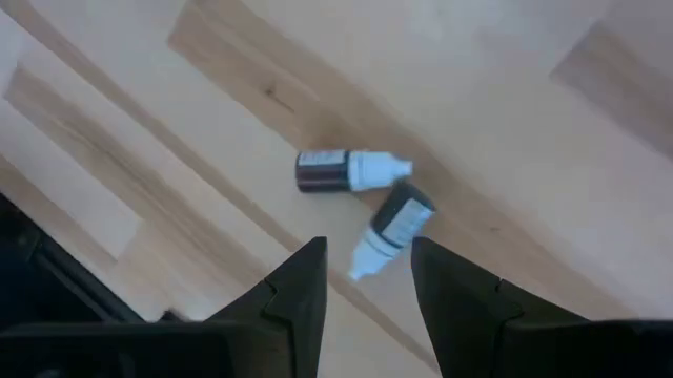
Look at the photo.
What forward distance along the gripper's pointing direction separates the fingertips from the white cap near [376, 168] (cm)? 4.1
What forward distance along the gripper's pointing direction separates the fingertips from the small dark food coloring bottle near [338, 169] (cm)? 4.1
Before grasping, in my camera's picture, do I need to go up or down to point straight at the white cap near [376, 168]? up
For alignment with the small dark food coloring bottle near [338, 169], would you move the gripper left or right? left
